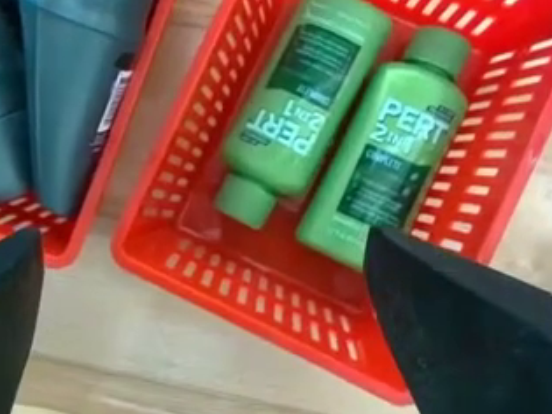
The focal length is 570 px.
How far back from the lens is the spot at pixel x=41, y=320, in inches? 9.6 inches
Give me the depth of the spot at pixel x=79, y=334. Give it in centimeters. 24.6 centimeters
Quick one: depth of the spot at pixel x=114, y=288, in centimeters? 24.6 centimeters
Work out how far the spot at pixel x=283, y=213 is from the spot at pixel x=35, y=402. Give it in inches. 5.4 inches
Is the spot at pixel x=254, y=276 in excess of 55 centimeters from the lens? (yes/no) no
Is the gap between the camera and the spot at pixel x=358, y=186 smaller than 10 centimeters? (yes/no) no
